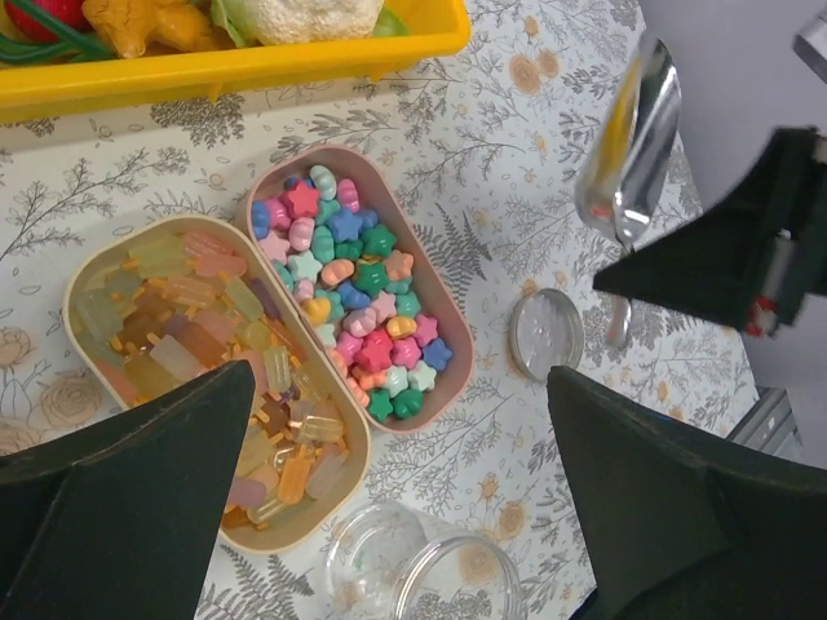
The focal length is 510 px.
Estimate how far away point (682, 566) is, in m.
0.078
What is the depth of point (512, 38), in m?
0.477
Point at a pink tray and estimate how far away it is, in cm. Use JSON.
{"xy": [345, 162], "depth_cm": 33.5}
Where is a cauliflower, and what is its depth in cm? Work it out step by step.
Pixel: (272, 22)
Endpoints: (216, 23), (375, 23)
Size in the image = 375 − 216 = 159 px
Physical size ≈ 9.9 cm
Depth = focal length × physical size ÷ size in the image = 510 × 9.9 ÷ 159 = 31.8 cm
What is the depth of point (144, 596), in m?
0.089
